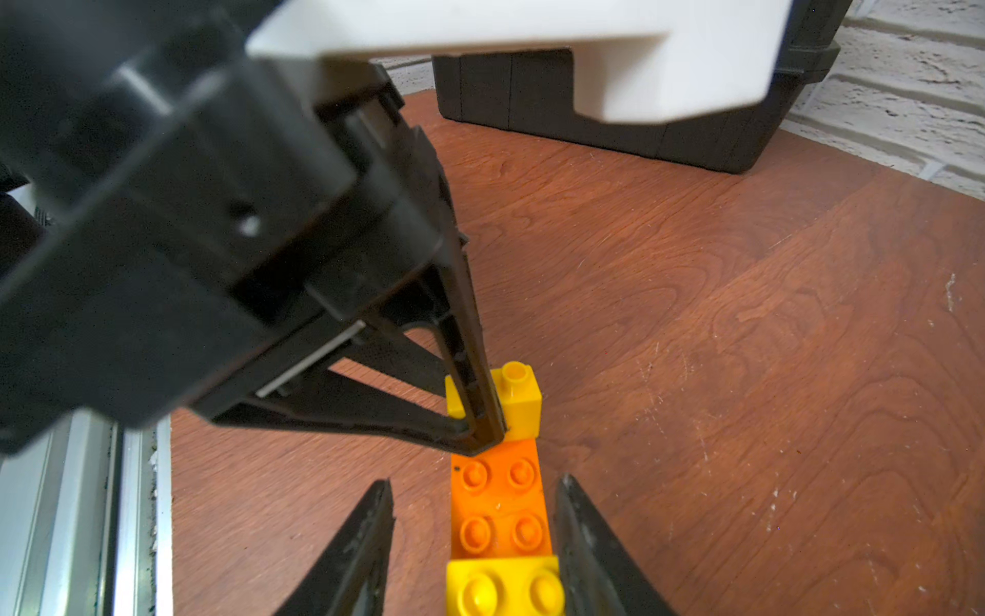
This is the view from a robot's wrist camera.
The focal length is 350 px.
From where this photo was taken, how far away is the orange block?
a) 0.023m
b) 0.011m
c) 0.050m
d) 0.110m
d
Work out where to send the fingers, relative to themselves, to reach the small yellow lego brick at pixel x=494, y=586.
right: 0.004m, down: 0.008m, back: 0.016m
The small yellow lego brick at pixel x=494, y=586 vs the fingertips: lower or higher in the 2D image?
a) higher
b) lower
b
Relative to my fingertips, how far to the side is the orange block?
right: 0.006m
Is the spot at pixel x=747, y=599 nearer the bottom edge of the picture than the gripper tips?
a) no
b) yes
b
